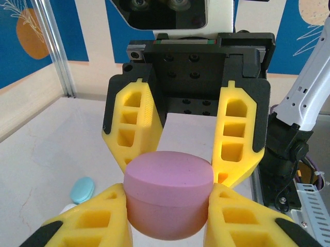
How big is the depth gap between the spot at pixel (x=298, y=210) and the case @ (x=169, y=195)? Answer in a sentence.
The camera's distance to the spot at pixel (x=298, y=210) is greater than its distance to the case @ (x=169, y=195) by 32.8 cm.
Please tell me whether the spot at pixel (x=242, y=217) or the spot at pixel (x=304, y=60) is farther from the camera. Answer in a sentence.
Given the spot at pixel (x=242, y=217) and the spot at pixel (x=304, y=60), the farther one from the lens is the spot at pixel (x=304, y=60).
Could you estimate how far the spot at pixel (x=318, y=28) is from the camera? Answer in a sentence.
Seen from the camera, the spot at pixel (x=318, y=28) lies at a depth of 55.9 cm.
What's the camera's distance to the spot at pixel (x=83, y=29)? Answer in a sentence.
From where the picture was taken, the spot at pixel (x=83, y=29) is about 72.1 cm away.
Estimate the distance between the camera and the spot at pixel (x=272, y=29). Answer in a sentence.
The distance from the camera to the spot at pixel (x=272, y=29) comes out to 58.4 cm.
Tell me how far into the scene the spot at pixel (x=263, y=51) sits, measured from the camera. Answer in a sentence.
The spot at pixel (x=263, y=51) has a depth from the camera of 12.2 cm.
